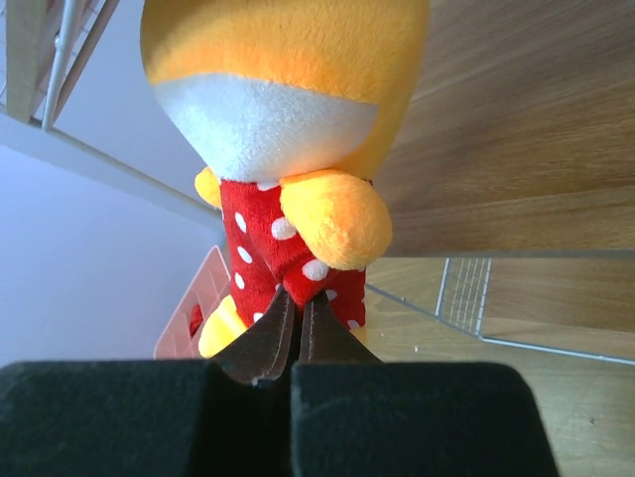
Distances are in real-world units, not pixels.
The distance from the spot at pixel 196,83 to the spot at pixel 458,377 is 93 mm.
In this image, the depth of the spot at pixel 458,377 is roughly 33 mm.
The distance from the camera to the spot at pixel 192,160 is 782 mm.
